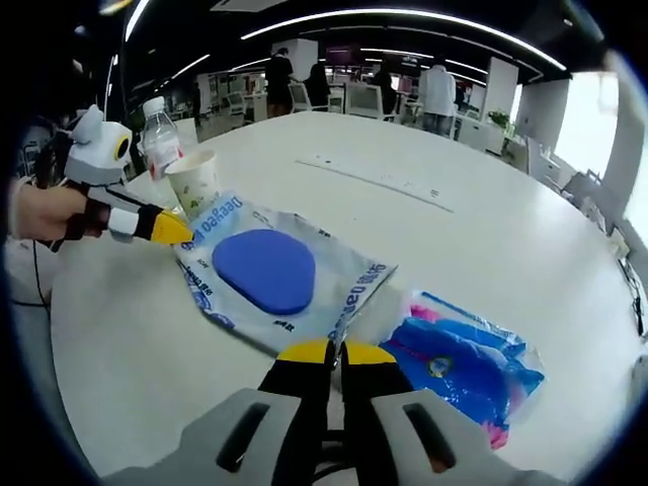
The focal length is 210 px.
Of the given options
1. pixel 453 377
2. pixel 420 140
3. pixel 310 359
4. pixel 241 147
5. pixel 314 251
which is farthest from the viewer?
pixel 420 140

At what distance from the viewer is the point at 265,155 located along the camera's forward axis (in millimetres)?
415

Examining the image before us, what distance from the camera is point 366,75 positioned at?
2521mm

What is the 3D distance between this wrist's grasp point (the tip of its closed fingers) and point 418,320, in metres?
0.043

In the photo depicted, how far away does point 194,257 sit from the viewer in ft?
0.605

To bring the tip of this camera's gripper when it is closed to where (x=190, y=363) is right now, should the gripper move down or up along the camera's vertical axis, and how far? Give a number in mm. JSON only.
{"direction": "down", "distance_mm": 35}

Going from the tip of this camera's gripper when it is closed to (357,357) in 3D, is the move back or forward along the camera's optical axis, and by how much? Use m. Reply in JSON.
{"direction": "back", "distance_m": 0.038}

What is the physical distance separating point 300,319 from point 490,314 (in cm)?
17.4

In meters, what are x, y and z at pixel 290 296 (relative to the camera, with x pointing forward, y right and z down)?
(0.158, -0.033, 0.038)

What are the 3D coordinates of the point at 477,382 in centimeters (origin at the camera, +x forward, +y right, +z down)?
(10.0, 10.0, 9.4)

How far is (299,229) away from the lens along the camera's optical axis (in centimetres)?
21.4

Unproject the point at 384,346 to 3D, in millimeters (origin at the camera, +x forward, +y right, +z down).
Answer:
(124, 33, 65)

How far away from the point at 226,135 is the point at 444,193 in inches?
27.53

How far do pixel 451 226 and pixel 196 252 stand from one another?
0.305 m

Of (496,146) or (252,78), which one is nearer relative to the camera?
(496,146)

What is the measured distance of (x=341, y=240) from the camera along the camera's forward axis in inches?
8.80

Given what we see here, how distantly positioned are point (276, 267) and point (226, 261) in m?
0.051

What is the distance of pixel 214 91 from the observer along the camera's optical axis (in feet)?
12.582

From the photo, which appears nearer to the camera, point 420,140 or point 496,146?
point 420,140

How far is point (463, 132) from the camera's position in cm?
203.5

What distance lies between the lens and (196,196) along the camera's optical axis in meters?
0.206

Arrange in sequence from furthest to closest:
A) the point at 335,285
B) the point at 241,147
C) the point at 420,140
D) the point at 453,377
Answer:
the point at 420,140
the point at 241,147
the point at 335,285
the point at 453,377

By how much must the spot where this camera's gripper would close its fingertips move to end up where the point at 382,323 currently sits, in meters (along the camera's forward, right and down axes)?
(0.027, 0.027, 0.004)

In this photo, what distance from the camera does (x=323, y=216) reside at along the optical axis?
10.02 inches

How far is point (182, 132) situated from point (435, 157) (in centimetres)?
202.7

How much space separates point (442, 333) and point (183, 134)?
86.19 inches

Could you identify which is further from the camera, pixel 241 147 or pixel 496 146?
pixel 496 146
